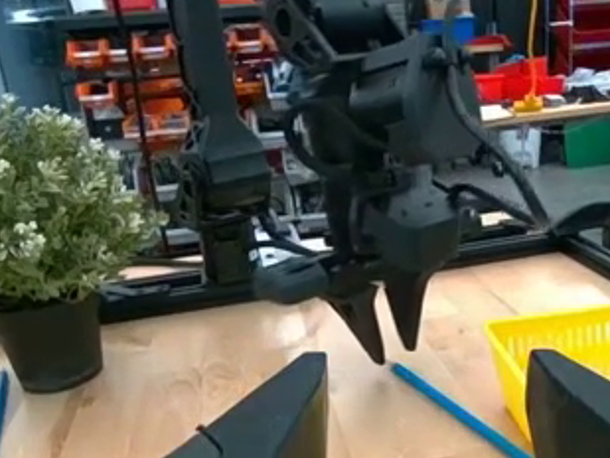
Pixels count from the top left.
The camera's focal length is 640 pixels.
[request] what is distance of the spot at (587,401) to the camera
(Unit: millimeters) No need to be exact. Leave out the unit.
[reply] 78
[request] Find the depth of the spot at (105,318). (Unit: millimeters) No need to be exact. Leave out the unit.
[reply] 654
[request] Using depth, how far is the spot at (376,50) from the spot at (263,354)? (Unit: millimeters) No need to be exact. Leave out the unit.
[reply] 274
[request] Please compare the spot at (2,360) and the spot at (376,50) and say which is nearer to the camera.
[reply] spot at (376,50)
